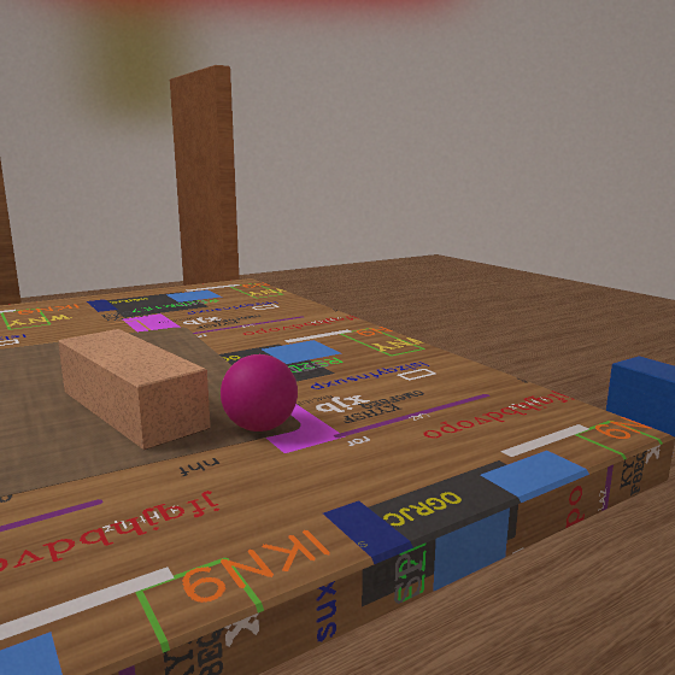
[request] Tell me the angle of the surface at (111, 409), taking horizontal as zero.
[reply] about 90 deg
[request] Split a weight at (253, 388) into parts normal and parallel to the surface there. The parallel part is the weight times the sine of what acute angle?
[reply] about 63 deg
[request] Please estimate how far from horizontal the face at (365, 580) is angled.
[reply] about 90 deg
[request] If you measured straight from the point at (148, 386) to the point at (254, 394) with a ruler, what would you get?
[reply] about 2.1 inches
